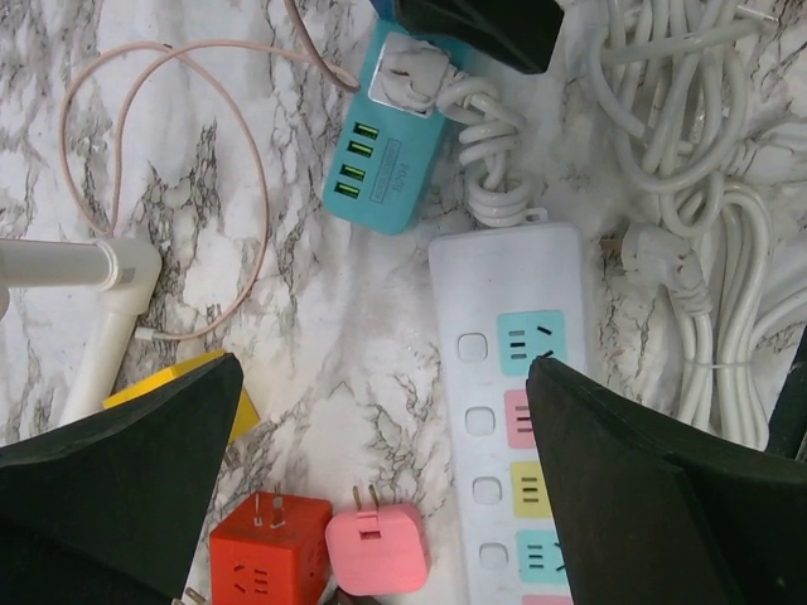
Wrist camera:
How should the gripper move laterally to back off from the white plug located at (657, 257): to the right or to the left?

Left

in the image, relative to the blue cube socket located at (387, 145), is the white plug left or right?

Right

